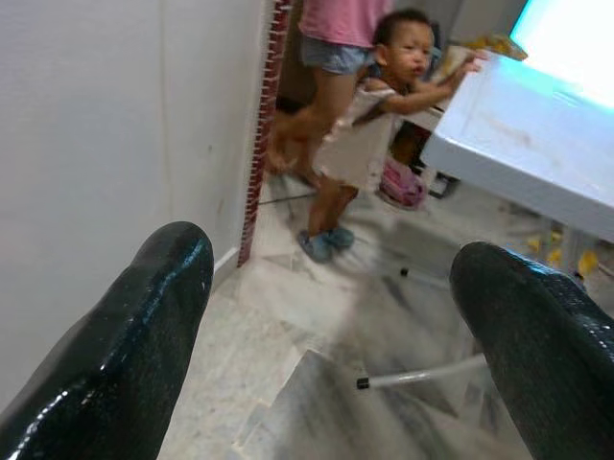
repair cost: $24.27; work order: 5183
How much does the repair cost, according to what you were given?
$24.27
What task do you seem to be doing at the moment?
No clear task; perhaps just moving through the room.
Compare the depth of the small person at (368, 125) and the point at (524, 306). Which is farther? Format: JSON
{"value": "small person at (368, 125)"}
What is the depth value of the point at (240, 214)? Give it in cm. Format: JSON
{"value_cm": 108.1}
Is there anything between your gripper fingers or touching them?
No, my gripper looks empty and open.
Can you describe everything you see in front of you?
My two dark, shiny gripper fingers are in the foreground, above a pale floor next to a white wall or panel. Past them, a small child in a light outfit and blue shoes is holding on to the edge of a white table, with another person in a pink top and denim shorts behind. A bright screen-like glow is at the top right, and the picture is a bit blurry.
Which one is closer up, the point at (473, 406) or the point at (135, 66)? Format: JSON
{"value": "point at (135, 66)"}
